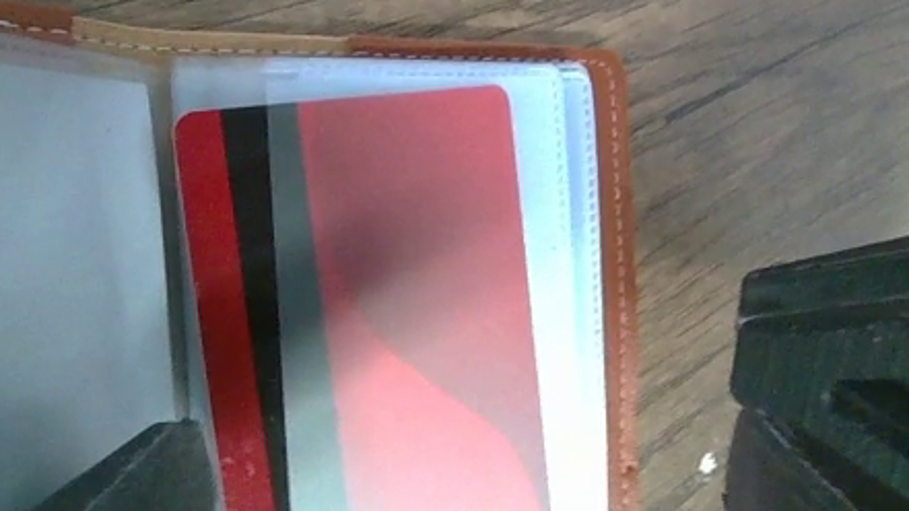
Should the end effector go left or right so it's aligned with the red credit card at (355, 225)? left
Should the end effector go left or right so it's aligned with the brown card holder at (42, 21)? left
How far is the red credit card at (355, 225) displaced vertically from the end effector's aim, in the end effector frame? up by 0.013 m
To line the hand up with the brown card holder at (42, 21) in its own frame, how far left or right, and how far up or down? left by 0.057 m, up by 0.045 m
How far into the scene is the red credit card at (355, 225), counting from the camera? 0.121 m
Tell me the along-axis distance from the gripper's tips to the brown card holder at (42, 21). 0.034 m
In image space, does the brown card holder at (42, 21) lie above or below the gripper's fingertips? above
